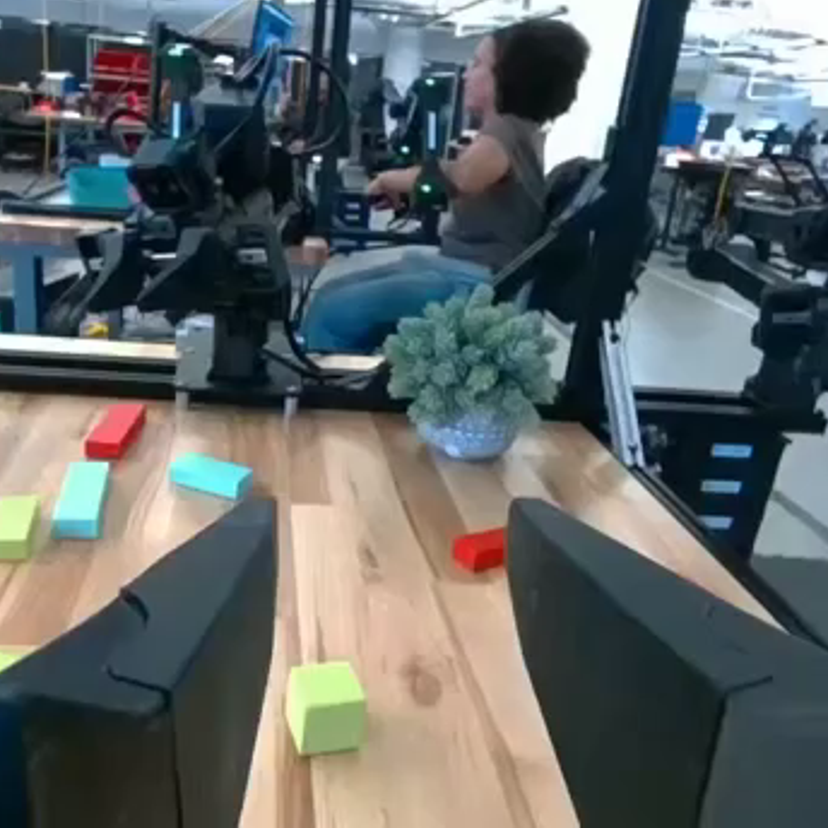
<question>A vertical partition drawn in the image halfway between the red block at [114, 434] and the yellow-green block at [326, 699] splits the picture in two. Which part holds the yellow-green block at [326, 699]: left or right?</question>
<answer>right</answer>
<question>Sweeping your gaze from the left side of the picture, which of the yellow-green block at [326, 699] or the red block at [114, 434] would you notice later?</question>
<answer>the yellow-green block</answer>
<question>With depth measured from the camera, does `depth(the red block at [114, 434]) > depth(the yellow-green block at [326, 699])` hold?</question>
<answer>yes</answer>
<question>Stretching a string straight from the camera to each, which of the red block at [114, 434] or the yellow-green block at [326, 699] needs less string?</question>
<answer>the yellow-green block</answer>
